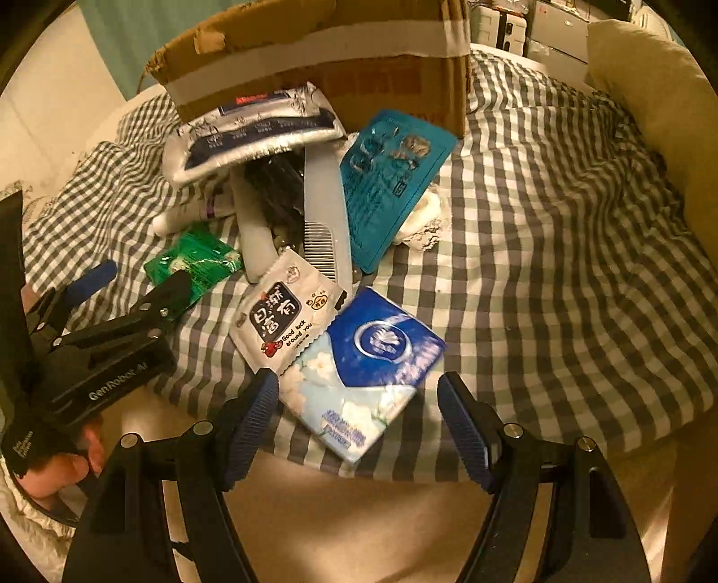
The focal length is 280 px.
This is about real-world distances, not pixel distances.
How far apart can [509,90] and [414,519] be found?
0.396m

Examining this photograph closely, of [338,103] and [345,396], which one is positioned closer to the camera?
[345,396]

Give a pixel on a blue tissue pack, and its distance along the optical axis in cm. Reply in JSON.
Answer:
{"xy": [373, 363], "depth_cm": 11.4}

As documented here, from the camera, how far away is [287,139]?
133 millimetres

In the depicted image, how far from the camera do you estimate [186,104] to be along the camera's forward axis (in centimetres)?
15.2

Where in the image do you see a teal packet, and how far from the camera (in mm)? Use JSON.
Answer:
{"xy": [391, 180], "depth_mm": 140}

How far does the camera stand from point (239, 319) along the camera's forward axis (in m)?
0.136

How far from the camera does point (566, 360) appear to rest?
0.116m

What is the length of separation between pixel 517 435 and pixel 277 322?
0.360 feet

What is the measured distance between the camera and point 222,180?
0.193 metres

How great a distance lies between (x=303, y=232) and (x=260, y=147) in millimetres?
60

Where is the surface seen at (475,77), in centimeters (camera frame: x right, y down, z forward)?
(13.1, -24.8, 21.4)

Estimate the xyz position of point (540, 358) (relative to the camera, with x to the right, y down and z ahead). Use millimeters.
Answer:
(99, 33, 123)

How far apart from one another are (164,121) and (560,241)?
486 mm

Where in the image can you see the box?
[323,58]

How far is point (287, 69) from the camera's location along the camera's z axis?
0.137 metres

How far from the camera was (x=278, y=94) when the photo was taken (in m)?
0.143

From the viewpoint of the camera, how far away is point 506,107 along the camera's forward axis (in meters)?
0.204

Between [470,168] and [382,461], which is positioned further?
[470,168]

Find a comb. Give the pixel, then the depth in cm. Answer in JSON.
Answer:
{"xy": [326, 215], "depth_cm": 15.0}

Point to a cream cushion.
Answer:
(660, 117)

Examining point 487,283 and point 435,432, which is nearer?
point 435,432
